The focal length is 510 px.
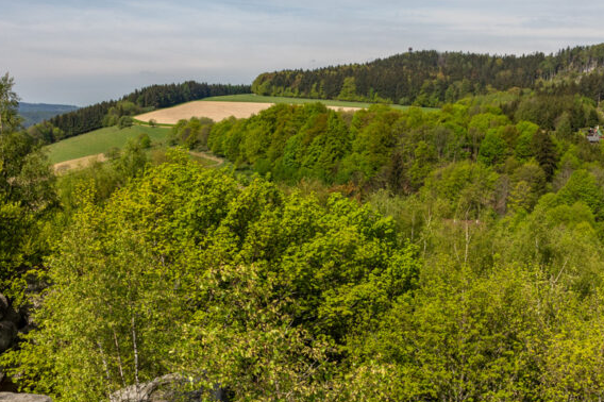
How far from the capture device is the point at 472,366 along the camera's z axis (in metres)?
22.3

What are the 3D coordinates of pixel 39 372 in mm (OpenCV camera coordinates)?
(-13496, 8981, 26400)

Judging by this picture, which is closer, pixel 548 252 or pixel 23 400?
pixel 23 400

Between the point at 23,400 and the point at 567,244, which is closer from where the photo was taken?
the point at 23,400

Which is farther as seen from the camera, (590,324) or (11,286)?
(11,286)

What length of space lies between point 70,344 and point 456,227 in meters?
55.9

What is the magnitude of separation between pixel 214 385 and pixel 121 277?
6816mm

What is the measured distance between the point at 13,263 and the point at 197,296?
74.1 feet

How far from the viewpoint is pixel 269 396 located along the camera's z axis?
1335 cm

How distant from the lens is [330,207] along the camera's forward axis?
159 feet

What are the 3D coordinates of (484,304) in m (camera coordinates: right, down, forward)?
(9.14, 5.21, 24.42)

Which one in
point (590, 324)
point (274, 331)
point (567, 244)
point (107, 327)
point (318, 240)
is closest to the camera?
point (274, 331)

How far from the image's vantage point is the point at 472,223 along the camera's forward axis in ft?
241

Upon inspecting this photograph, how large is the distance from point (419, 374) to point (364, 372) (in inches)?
382

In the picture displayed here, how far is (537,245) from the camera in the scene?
190 ft

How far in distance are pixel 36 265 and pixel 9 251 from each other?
1898mm

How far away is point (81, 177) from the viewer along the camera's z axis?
63.9 meters

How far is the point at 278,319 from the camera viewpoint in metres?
15.4

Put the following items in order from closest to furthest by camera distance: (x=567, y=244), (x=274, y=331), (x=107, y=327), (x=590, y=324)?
(x=274, y=331), (x=107, y=327), (x=590, y=324), (x=567, y=244)

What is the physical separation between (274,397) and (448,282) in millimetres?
17194

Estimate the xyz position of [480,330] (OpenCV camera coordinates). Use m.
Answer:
(8.48, 6.16, 23.08)

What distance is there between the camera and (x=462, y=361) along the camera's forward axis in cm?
2223

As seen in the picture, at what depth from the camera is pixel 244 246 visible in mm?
33978
